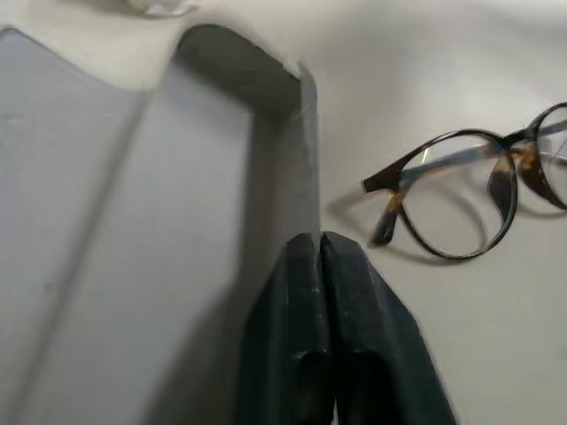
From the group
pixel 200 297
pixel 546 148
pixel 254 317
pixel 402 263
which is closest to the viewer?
pixel 254 317

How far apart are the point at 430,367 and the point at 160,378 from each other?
0.06 metres

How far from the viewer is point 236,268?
103mm

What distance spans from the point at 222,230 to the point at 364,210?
0.05 metres

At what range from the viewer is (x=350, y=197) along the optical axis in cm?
12.9

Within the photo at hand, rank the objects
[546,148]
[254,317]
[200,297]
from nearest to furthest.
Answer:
[254,317], [200,297], [546,148]

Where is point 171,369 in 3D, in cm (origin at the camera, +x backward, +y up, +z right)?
(-7.7, -3.5, -2.5)

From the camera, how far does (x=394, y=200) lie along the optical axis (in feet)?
0.43

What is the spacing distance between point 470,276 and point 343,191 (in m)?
0.05

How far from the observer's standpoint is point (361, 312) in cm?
6.3

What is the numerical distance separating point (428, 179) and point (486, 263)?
39 millimetres

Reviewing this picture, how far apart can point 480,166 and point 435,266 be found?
61 millimetres

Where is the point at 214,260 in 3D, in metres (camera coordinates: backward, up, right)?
(-0.100, -0.013, -0.020)

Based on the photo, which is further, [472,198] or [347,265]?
[472,198]

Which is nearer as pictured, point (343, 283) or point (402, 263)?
point (343, 283)

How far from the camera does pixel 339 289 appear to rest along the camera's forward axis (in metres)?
0.07

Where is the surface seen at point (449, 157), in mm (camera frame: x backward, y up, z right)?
(-151, 25, 72)

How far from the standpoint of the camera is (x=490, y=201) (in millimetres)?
140

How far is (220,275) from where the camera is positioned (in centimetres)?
9.8

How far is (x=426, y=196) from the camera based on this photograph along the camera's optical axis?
0.14m

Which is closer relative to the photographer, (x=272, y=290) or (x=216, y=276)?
(x=272, y=290)

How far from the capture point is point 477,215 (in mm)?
135

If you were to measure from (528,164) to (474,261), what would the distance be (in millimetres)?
58
